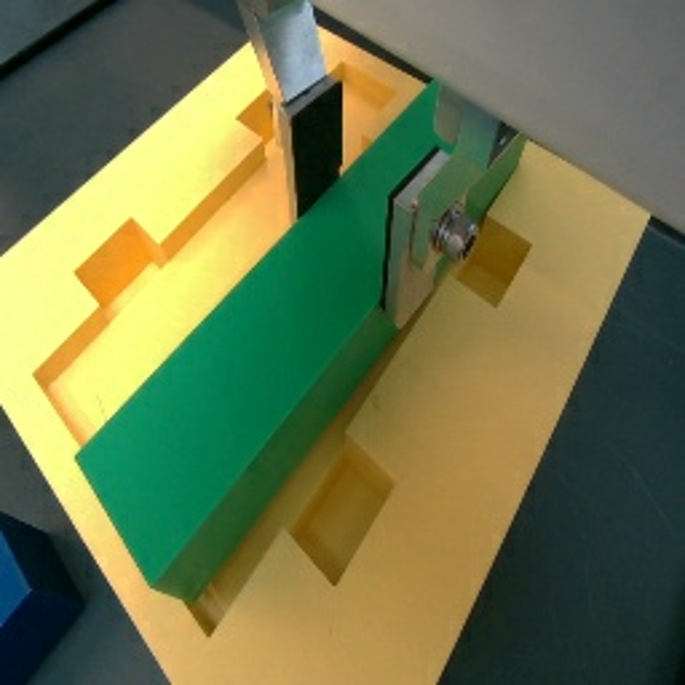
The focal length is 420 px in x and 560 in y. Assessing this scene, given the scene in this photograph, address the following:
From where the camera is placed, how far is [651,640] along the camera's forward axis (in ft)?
0.546

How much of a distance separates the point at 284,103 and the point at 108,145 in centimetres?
24.5

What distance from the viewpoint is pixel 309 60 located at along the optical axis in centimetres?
12.6

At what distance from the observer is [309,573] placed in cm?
13.3

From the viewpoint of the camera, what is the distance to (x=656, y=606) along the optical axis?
171 millimetres

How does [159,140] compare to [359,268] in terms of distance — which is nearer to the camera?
[359,268]

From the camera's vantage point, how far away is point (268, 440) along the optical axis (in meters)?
0.115

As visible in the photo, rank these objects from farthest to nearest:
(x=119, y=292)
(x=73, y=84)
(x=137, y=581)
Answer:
(x=73, y=84)
(x=119, y=292)
(x=137, y=581)

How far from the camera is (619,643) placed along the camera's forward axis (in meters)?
0.167

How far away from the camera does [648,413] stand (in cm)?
20.4

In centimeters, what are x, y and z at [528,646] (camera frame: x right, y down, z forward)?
(7.9, 9.3, 16.8)

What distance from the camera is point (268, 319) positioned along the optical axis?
12.9 centimetres

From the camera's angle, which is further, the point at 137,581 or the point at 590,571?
the point at 590,571

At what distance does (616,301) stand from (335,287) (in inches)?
7.25

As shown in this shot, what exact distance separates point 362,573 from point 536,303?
0.345 feet

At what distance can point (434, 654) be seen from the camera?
12.2 cm

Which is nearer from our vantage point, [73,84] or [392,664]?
[392,664]

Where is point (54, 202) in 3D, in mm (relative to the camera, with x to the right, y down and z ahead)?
(-195, -73, 288)

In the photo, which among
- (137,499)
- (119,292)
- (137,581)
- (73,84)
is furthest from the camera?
(73,84)

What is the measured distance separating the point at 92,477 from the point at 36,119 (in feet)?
1.051

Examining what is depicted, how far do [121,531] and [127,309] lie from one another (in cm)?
10.7

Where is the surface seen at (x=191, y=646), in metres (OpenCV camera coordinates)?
(-0.044, 0.070, 0.126)

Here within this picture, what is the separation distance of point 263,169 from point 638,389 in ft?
0.693
